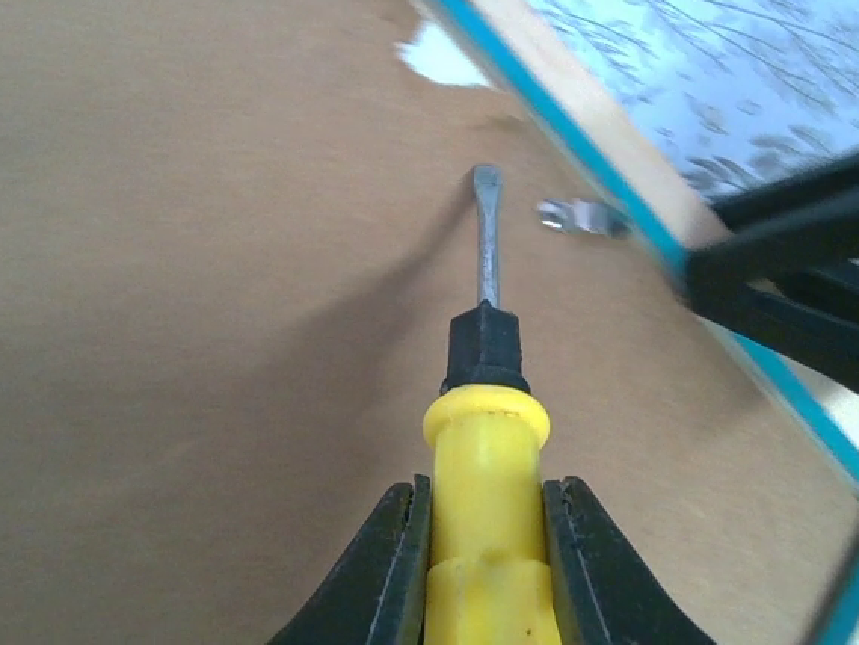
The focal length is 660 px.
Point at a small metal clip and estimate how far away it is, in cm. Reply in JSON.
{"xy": [580, 215], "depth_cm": 15.8}
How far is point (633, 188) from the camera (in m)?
0.15
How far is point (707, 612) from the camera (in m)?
0.14
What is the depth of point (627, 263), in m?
0.16
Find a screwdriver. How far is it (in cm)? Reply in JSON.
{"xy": [486, 425], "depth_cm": 9.2}
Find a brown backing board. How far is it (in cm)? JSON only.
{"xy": [153, 230], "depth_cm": 12.2}
